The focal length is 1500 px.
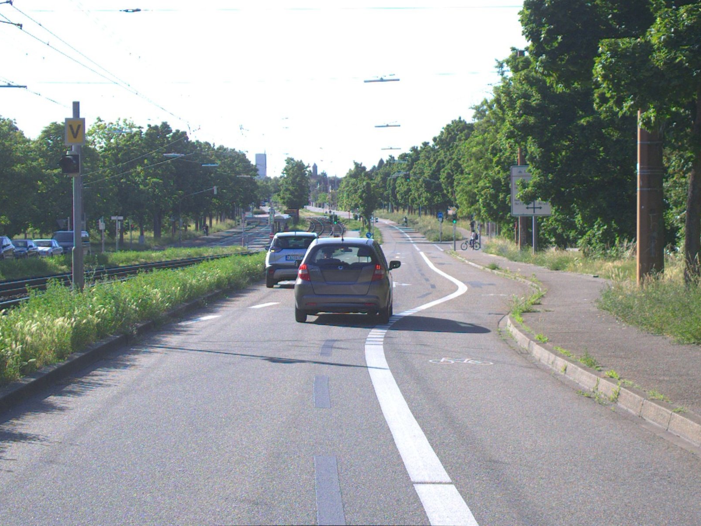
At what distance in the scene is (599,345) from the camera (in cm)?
2009

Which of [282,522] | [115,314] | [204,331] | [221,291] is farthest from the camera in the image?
[221,291]

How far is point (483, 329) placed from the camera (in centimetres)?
2618

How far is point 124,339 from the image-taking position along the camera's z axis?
19966mm

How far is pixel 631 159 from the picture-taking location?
54.9 meters

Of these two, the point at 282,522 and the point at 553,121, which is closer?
the point at 282,522

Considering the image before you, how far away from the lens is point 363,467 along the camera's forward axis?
10.1 meters

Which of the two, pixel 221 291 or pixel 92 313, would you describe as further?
pixel 221 291

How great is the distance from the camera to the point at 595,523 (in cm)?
824

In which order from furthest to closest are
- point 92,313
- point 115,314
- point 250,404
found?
point 115,314, point 92,313, point 250,404

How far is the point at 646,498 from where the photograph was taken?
9.04m

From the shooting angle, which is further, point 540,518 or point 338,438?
point 338,438

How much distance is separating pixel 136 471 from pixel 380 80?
57.6 m

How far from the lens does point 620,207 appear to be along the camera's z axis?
5560cm

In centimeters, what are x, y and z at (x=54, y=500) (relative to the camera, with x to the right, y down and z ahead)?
(-171, 137, 869)

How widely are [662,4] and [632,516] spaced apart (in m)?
17.6

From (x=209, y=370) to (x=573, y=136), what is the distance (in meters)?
41.3

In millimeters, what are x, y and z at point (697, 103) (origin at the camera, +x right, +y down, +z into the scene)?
(5127, -2346, 22255)

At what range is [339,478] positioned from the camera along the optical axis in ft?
31.2

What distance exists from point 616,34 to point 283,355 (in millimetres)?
8561

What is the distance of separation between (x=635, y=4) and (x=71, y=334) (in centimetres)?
1219

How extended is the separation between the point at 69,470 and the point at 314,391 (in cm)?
533

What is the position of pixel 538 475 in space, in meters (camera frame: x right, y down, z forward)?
(1.22, 1.38, 9.81)
